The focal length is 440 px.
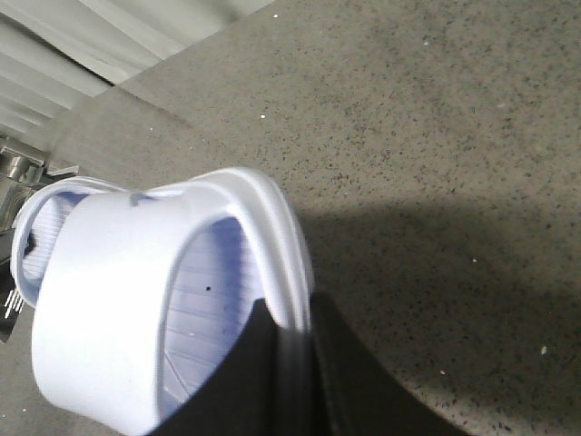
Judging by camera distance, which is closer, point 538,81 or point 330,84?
point 538,81

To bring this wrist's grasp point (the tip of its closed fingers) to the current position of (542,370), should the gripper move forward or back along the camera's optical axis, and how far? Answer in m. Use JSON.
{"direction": "forward", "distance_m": 0.089}

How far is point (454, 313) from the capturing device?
0.244 metres

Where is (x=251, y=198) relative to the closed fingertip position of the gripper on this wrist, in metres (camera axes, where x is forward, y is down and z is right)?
(0.003, -0.035, -0.012)

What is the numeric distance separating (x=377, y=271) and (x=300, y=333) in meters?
0.203

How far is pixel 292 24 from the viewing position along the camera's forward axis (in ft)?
1.641

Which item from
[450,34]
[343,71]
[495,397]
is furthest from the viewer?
[343,71]

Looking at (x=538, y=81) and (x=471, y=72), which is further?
(x=471, y=72)

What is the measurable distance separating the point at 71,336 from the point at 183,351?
3.8 cm

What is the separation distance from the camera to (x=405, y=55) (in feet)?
1.159

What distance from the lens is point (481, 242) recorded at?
0.250 meters

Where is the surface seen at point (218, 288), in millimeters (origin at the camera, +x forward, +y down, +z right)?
(146, 26, -25)

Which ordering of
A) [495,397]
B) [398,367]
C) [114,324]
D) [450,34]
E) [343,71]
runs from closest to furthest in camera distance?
[114,324]
[495,397]
[398,367]
[450,34]
[343,71]

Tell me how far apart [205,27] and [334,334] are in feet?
2.092

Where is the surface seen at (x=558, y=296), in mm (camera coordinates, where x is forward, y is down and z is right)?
(213, 42, 126)

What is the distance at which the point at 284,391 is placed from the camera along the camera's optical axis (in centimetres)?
7.2

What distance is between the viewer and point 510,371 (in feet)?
0.705

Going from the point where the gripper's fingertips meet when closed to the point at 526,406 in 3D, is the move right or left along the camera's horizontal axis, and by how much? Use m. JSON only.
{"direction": "right", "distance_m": 0.105}

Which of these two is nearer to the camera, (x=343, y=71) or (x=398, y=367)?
(x=398, y=367)

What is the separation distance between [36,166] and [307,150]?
89.2 cm

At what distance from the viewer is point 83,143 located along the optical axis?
0.909 m

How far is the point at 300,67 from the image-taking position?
1.491ft

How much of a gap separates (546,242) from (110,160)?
693 mm

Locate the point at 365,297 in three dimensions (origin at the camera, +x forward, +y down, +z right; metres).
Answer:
(0.289, 0.058, 0.046)

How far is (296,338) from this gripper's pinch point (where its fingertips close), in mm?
23

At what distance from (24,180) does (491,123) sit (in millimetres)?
1070

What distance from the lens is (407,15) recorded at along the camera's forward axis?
1.217 ft
